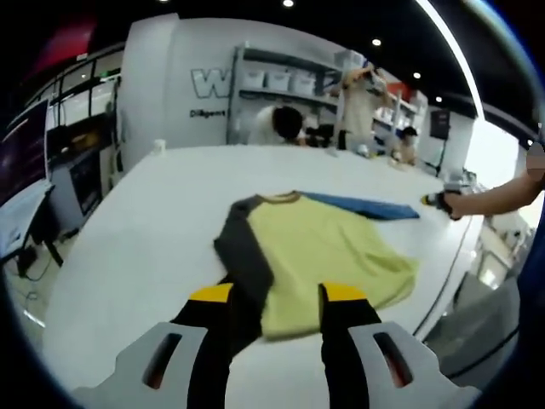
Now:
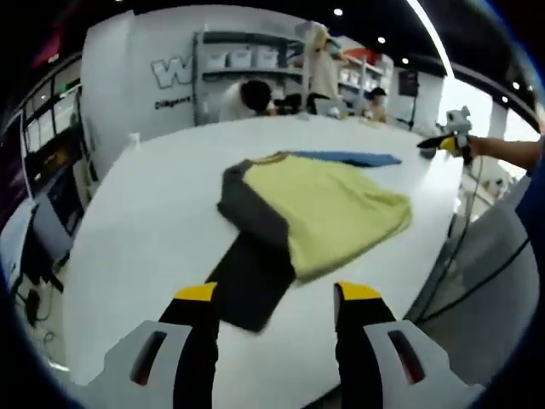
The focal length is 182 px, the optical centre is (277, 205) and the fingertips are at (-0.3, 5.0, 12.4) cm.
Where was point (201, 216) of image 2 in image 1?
[196, 248]
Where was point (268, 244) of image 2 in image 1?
[248, 295]
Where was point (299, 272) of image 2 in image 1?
[267, 331]
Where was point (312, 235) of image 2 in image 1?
[295, 295]
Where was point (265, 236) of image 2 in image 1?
[247, 286]
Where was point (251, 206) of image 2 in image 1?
[245, 250]
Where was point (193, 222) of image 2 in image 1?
[187, 252]
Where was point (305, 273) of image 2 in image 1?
[272, 333]
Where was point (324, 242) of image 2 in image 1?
[306, 304]
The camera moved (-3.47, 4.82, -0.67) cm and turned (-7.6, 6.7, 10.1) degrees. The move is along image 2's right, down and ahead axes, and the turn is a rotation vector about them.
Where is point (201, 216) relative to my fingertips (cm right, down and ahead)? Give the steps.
In image 1: (196, 248)
Lens distortion: too large to triangulate
Estimated depth ≈ 29.7 cm
Right of the camera ≈ -13.2 cm
Down from the camera ≈ 2.0 cm
From the fingertips = (right, down, depth) − fingertips = (-13.2, 2.0, 29.7) − (-0.3, 5.0, 12.4) = (-12.9, -3.0, 17.3) cm
Between the fingers? no
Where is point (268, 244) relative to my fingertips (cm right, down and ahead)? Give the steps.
In image 1: (248, 295)
Lens distortion: too large to triangulate
Estimated depth ≈ 24.2 cm
Right of the camera = (x − centre x) × depth / focal length = (268 − 277) × 24.2 / 182 = -1.2 cm
Down from the camera = (y − centre y) × depth / focal length = (244 − 205) × 24.2 / 182 = 5.2 cm
From the fingertips = (right, down, depth) − fingertips = (-1.2, 5.2, 24.2) − (-0.3, 5.0, 12.4) = (-0.9, 0.2, 11.8) cm
Between the fingers? no
